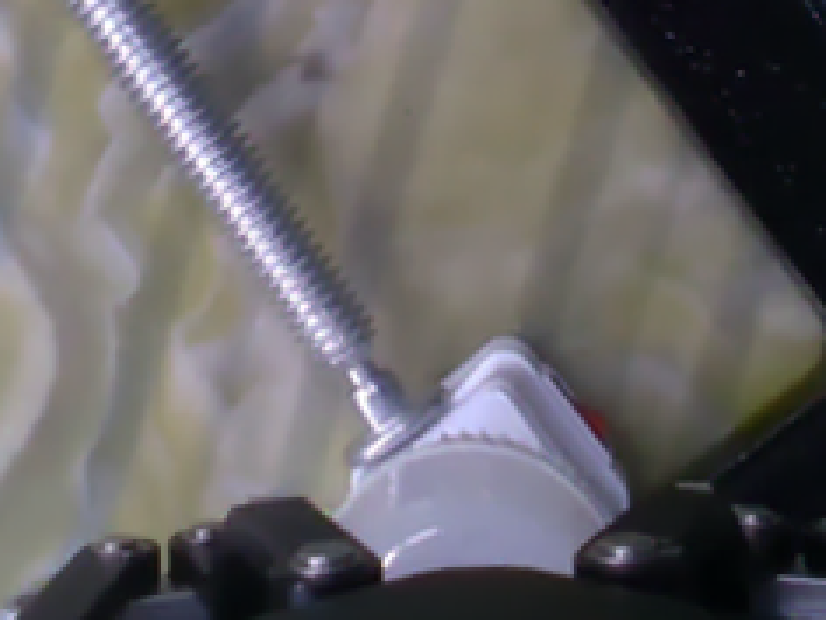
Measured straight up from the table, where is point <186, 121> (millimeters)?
approximately 25 mm
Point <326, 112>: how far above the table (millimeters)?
approximately 0 mm
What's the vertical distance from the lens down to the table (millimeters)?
approximately 333 mm
